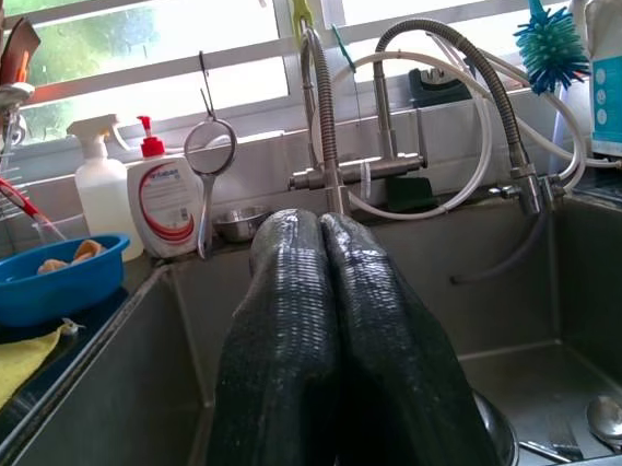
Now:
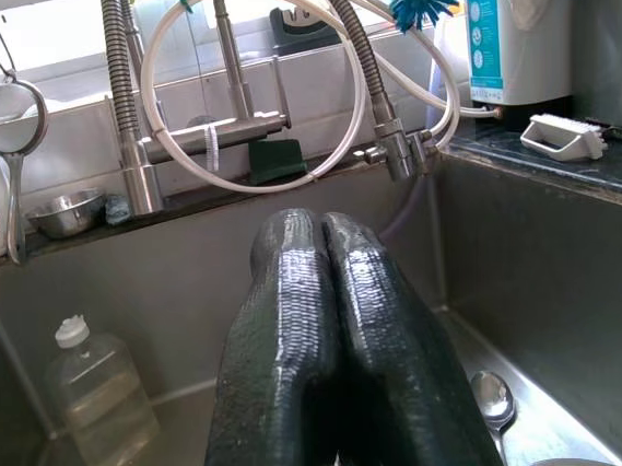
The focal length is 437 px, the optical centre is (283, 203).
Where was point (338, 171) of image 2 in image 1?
[466, 206]
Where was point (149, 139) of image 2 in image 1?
[311, 169]
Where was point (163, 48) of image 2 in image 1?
hidden
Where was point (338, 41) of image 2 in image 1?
[468, 97]
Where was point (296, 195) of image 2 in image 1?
[428, 223]
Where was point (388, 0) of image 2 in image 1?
[526, 69]
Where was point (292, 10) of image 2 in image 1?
[429, 70]
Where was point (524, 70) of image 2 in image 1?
out of view
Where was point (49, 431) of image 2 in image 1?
[205, 400]
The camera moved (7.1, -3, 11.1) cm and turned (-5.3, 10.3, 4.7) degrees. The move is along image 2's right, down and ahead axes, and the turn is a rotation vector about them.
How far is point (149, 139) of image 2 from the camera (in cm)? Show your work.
In image 1: (311, 169)
Lens distortion: small
Corrected for the turn = (311, 169) rotated by (5.3, -10.3, -4.7) degrees = (227, 129)
Disparity in x = 227 − 149 = 78 px
Pixels from centre = 227 − 283 = -56 px
Depth = (focal length × move right − pixels from centre × move ahead) ÷ disparity = (437 × 7.1 − (-56) × 11.1) ÷ 78 = (3102.7 − (-621.6)) ÷ 78 = 3724.3 ÷ 78 = 47.7 cm
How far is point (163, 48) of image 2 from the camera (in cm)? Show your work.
In image 1: hidden, so can't triangulate
Depth by eye ≈ 48.7 cm
